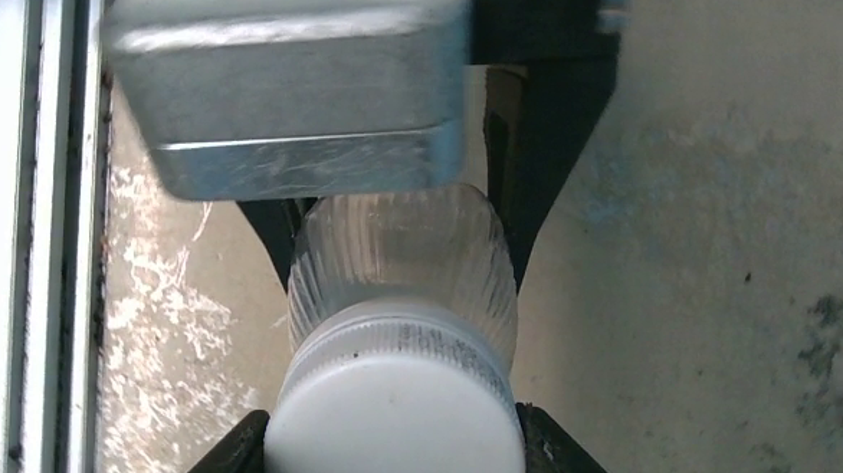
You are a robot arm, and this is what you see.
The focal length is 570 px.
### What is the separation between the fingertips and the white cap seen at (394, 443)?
Close to 1.6 centimetres.

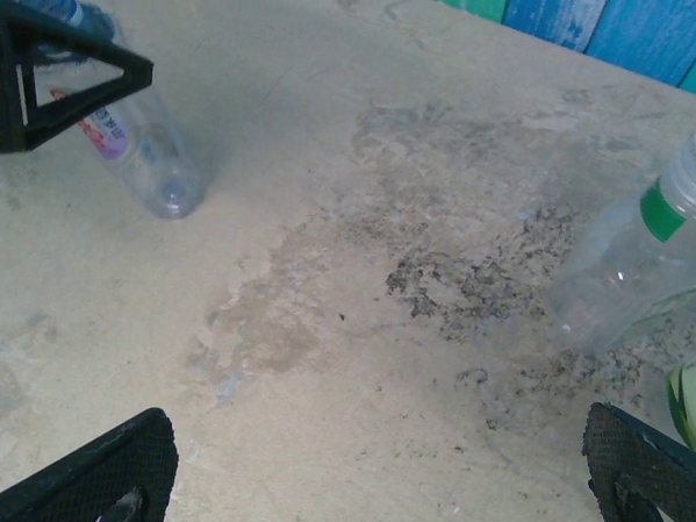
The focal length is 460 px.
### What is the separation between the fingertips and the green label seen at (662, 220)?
Close to 18.1 centimetres.

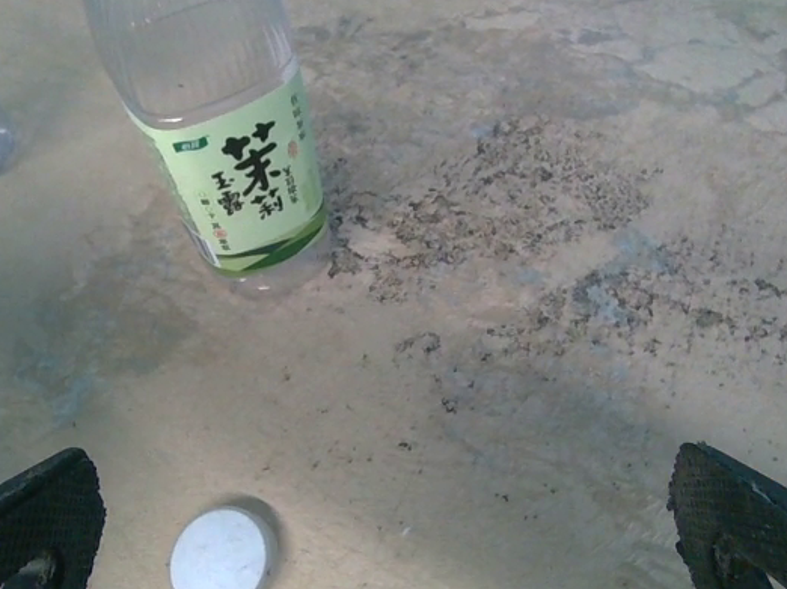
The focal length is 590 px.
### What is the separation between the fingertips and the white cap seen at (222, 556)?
Close to 15.5 centimetres.

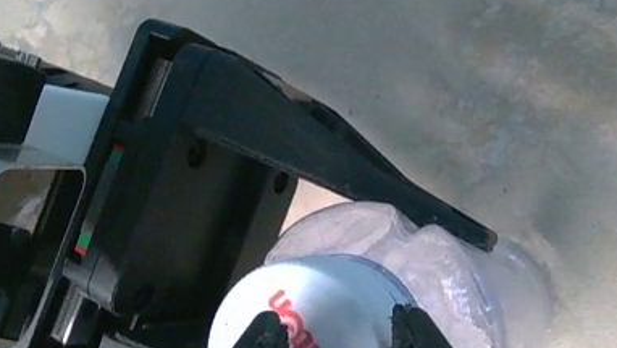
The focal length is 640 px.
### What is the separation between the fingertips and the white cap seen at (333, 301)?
Close to 0.6 centimetres.

